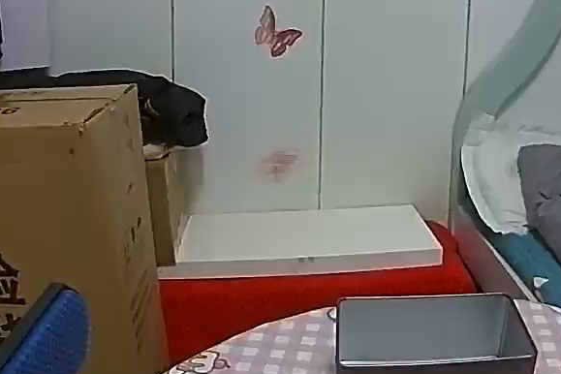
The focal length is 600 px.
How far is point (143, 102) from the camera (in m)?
1.258
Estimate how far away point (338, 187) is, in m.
1.648
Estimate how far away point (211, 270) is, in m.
1.329
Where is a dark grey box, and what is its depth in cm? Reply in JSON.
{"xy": [418, 364], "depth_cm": 37.3}
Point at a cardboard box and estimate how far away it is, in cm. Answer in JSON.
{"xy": [170, 168], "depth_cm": 131.4}
